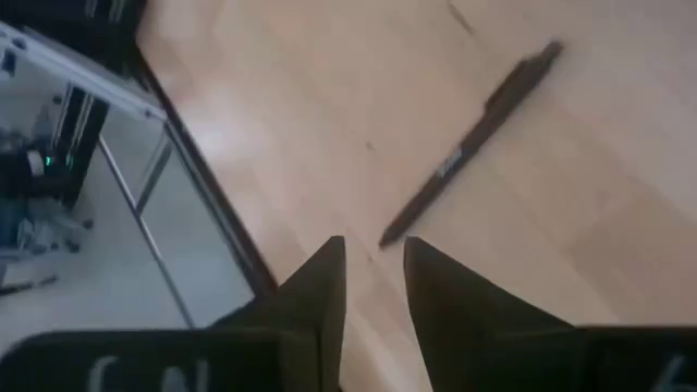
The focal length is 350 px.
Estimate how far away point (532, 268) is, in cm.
18.2
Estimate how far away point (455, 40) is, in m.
0.191
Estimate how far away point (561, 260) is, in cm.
17.4
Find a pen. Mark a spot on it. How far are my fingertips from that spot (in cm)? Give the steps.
Where the fingertips would meet: at (381, 254), depth: about 10.9 cm
Pen: at (471, 142), depth: about 19.0 cm
Ahead = object depth - fingertip depth = 19.0 - 10.9 = 8.1 cm
Right of the fingertips: about 5.7 cm
Down from the fingertips: about -4.7 cm
Straight-line distance = sqrt(ahead^2 + right^2 + down^2) = sqrt(8.1^2 + 5.7^2 + (-4.7)^2) = 11.0 cm
